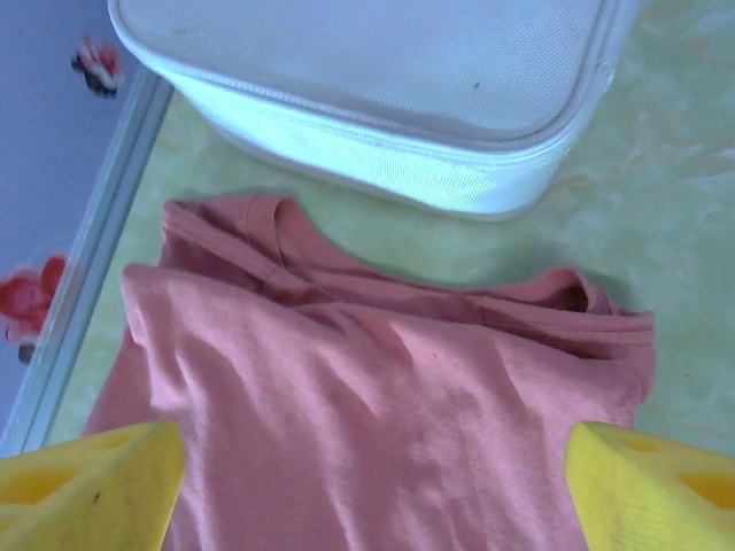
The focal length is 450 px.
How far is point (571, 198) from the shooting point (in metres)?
0.253

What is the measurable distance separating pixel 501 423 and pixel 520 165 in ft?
0.379

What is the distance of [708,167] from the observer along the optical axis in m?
0.246

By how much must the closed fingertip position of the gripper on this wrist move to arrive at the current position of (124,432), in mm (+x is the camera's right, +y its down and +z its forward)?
(-47, 0, -11)

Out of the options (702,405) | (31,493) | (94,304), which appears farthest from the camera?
(94,304)

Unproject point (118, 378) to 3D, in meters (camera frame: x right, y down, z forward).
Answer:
(-0.133, 0.055, 0.239)

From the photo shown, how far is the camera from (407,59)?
182mm

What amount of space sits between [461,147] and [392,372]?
11.3 cm

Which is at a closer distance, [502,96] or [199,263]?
[502,96]

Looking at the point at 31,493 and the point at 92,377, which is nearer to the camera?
the point at 31,493

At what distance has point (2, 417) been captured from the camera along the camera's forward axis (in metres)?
0.314

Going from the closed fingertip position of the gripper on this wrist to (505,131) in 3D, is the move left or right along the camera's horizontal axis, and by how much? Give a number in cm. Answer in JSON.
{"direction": "right", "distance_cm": 5.1}

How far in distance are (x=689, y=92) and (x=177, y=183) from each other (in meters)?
0.311

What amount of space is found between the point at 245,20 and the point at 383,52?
65 millimetres

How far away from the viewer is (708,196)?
0.243 meters

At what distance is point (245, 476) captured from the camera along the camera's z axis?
0.221 meters

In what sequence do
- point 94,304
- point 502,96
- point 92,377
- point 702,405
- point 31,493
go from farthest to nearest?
point 94,304 > point 92,377 > point 702,405 > point 502,96 > point 31,493

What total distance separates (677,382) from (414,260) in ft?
0.492

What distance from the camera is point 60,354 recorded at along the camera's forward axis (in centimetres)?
31.0

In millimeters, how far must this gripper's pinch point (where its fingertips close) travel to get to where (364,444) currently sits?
135

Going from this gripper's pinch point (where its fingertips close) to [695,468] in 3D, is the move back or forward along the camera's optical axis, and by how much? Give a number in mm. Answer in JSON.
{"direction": "back", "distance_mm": 25}

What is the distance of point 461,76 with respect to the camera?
17.7cm

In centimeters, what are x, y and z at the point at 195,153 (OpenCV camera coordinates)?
(-11.2, -7.9, 29.2)

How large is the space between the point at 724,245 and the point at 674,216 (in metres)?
0.028

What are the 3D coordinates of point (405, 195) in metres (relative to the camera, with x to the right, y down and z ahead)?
(0.021, -0.043, 0.245)

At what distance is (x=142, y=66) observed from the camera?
0.355 metres
